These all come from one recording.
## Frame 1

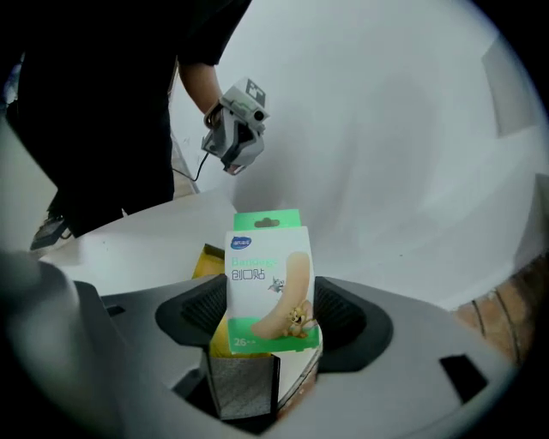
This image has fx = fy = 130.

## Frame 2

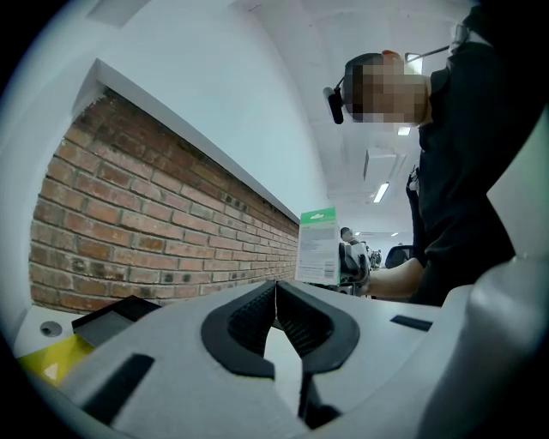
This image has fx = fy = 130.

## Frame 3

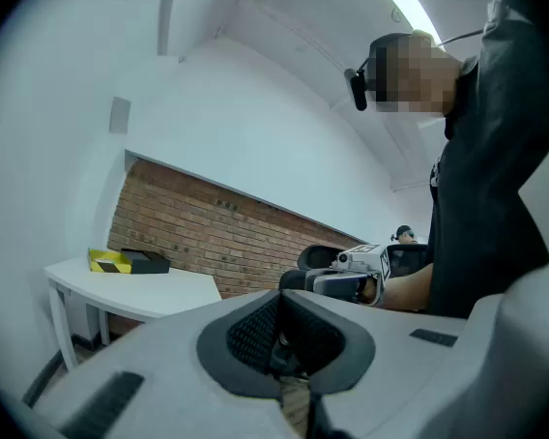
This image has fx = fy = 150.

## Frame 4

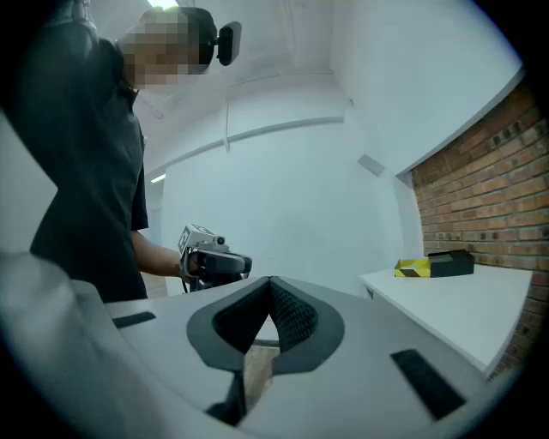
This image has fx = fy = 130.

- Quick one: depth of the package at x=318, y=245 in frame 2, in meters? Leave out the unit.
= 0.204
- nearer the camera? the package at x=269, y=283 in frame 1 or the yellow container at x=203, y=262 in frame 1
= package
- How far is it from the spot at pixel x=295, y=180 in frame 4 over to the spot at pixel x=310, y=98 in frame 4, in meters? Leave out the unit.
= 1.055
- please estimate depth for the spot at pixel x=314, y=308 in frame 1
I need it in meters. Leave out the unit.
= 0.081
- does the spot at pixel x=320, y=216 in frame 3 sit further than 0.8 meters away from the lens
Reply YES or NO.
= YES
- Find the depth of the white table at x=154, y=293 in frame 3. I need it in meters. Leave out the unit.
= 0.508
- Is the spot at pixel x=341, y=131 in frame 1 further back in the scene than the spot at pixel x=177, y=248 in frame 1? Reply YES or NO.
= YES
